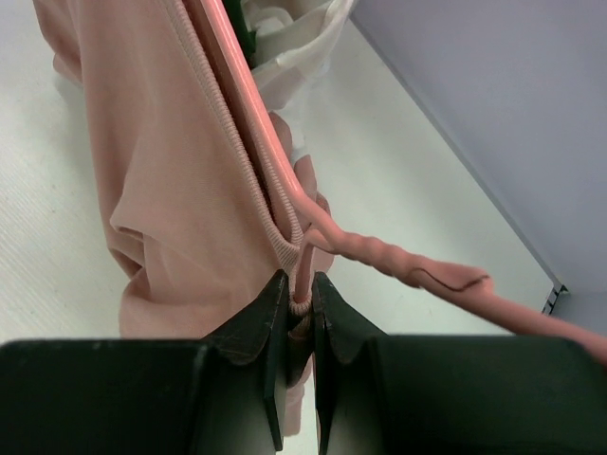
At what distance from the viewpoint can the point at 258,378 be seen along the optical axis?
0.063 m

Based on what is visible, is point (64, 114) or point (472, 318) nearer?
point (64, 114)

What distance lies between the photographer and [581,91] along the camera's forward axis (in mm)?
480

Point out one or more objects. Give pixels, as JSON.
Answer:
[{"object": "pink wire hanger", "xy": [398, 254]}]

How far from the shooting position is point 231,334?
3.31 inches

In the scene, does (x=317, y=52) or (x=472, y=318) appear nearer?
(x=317, y=52)

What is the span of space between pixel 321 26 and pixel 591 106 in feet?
1.450

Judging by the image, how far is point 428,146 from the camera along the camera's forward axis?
1.981 feet

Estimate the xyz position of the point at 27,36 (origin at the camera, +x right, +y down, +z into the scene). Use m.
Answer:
(-0.286, -0.199, 0.389)

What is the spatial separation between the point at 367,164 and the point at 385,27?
239 mm

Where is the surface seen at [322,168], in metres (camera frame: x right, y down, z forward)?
(0.031, -0.078, 0.507)

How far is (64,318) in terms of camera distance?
351 millimetres

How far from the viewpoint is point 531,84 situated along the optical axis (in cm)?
51.2

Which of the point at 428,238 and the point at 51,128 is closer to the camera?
the point at 51,128

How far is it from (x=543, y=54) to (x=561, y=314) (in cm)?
45.1

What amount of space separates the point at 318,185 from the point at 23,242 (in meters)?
0.330

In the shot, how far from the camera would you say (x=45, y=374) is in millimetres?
32

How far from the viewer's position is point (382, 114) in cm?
57.7
